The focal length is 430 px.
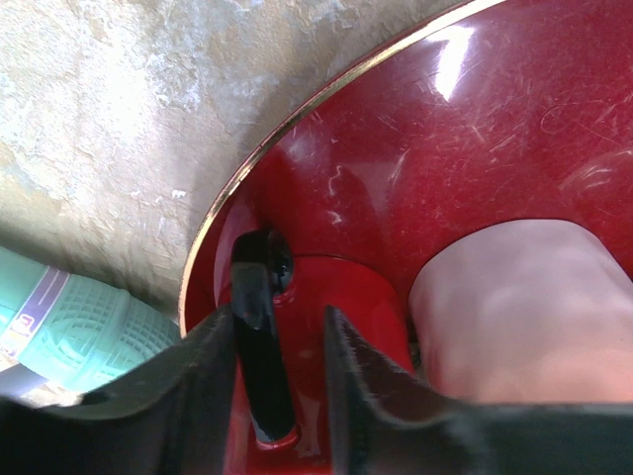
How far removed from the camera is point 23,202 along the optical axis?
0.156 meters

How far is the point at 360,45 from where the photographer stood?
0.124 m

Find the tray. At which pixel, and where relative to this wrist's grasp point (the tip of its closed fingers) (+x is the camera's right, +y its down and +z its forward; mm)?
[522, 130], offset (81, -61, -6)

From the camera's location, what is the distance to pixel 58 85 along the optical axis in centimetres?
12.7

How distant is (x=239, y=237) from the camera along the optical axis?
0.457ft

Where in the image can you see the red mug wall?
[343, 298]

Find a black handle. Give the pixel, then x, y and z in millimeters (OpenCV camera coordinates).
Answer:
(259, 346), at (-17, 32, 125)

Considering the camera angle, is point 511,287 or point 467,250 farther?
point 467,250

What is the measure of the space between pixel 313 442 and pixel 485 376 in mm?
61

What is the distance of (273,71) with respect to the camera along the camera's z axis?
128 millimetres

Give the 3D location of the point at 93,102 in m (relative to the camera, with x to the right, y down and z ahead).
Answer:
(-0.070, -0.042, 0.131)

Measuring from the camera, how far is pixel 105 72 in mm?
125

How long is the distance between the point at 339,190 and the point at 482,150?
51mm

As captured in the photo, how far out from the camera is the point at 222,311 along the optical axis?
12.9cm

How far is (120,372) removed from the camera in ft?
0.544

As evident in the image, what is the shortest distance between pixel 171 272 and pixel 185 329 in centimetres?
3.0

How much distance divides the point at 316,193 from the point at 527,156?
2.93 inches

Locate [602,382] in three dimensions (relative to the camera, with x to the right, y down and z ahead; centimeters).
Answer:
(8.1, 4.1, 12.1)

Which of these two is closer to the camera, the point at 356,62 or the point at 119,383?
the point at 119,383
